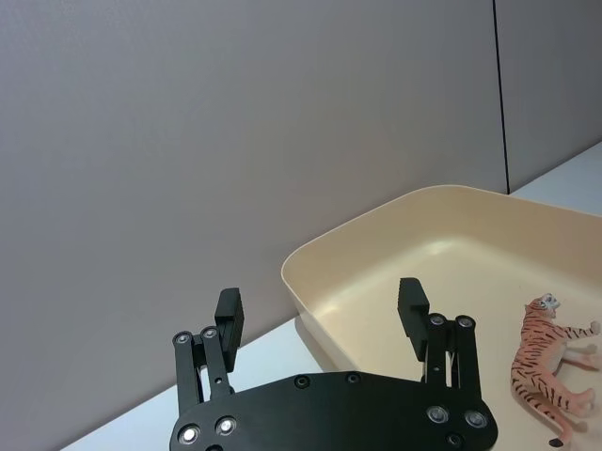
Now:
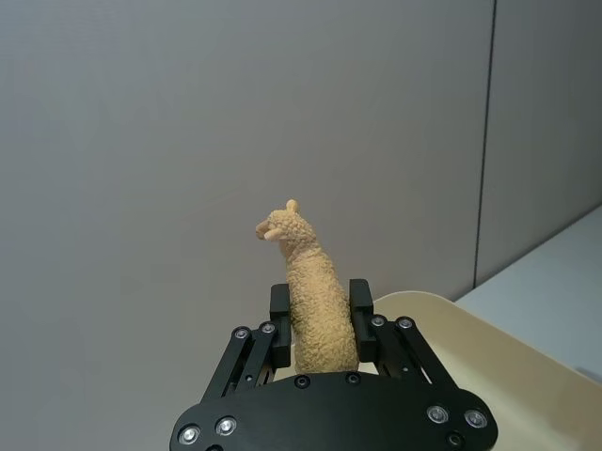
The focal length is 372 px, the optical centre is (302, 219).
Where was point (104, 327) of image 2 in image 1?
[155, 197]
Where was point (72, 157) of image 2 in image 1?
[116, 53]
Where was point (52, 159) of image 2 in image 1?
[102, 54]
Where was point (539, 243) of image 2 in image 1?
[579, 151]
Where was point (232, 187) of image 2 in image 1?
[243, 80]
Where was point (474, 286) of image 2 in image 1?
[509, 191]
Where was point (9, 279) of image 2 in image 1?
[84, 149]
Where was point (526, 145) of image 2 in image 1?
[541, 40]
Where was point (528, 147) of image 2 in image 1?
[543, 42]
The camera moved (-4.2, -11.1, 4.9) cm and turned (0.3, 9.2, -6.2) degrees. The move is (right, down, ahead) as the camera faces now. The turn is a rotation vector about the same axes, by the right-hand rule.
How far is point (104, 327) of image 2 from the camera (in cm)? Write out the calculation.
In image 1: (155, 197)
Lens distortion: small
Without the rotation = (155, 197) rotated by (-0.3, -9.2, 6.2) degrees = (84, 177)
Disparity in y = 177 - 327 = -150 px
Pixels from centre = 177 - 219 = -42 px
Depth = (focal length * move down - pixels from centre * move ahead) / disparity = (372 * (-11.1) - (-42) * 4.9) / (-150) = (-4129.2 - (-205.8)) / (-150) = -3923.4 / (-150) = 26.2 cm
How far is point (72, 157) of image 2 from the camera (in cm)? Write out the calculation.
In image 1: (116, 53)
Lens distortion: small
Without the rotation = (116, 53) rotated by (-0.3, -9.2, 6.2) degrees = (57, 15)
Disparity in y = 15 - 157 = -142 px
Pixels from centre = 15 - 219 = -204 px
Depth = (focal length * move down - pixels from centre * move ahead) / disparity = (372 * (-11.1) - (-204) * 4.9) / (-142) = (-4129.2 - (-999.6)) / (-142) = -3129.6 / (-142) = 22.0 cm
